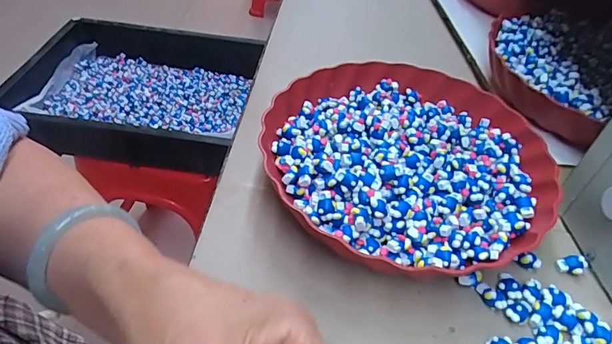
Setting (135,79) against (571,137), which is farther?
(135,79)

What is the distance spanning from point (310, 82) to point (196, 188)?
38.8cm

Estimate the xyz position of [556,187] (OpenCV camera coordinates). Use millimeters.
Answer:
(203, 13, 351)

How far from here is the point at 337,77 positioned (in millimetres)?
456

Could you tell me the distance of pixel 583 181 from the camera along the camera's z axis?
363 mm

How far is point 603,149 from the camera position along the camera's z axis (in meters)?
0.343

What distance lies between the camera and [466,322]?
309 millimetres

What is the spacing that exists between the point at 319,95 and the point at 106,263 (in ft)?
0.933

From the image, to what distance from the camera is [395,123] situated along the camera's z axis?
15.83 inches

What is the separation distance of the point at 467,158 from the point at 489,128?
4.9cm

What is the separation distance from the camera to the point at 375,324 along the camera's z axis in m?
0.302

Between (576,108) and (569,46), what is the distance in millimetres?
152

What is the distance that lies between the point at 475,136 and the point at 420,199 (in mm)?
113

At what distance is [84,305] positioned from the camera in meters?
0.225

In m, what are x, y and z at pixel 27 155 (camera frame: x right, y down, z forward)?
(-0.196, -0.012, 0.305)

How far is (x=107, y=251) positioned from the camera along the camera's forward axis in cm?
22.3

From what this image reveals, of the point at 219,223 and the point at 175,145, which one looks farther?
the point at 175,145

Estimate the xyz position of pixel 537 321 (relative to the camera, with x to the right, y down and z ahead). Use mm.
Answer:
(165, 106, 308)

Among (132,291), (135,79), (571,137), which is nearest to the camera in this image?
(132,291)

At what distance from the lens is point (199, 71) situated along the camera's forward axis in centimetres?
92.1

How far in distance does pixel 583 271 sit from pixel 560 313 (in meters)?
0.053

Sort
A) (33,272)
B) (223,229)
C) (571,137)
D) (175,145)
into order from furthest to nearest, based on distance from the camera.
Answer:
(175,145) → (571,137) → (223,229) → (33,272)

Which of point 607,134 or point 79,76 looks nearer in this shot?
point 607,134
